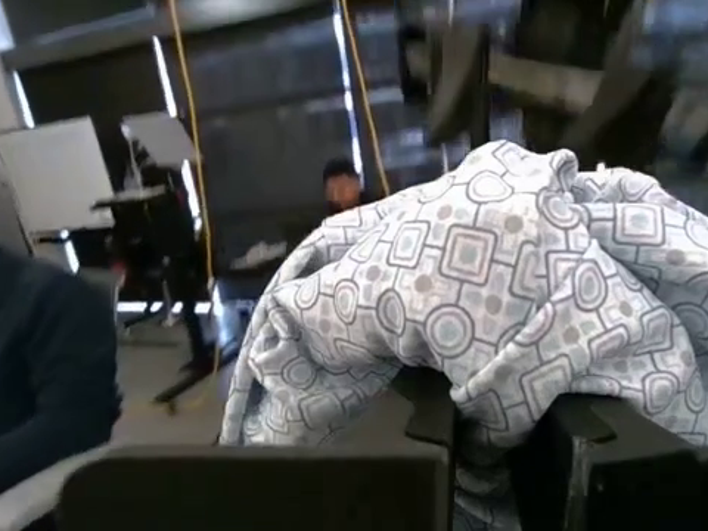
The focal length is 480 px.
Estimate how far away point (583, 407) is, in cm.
6.8
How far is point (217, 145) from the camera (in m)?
3.492
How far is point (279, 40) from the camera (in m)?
3.251
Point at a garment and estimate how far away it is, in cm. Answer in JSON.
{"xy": [31, 396], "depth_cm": 92.8}
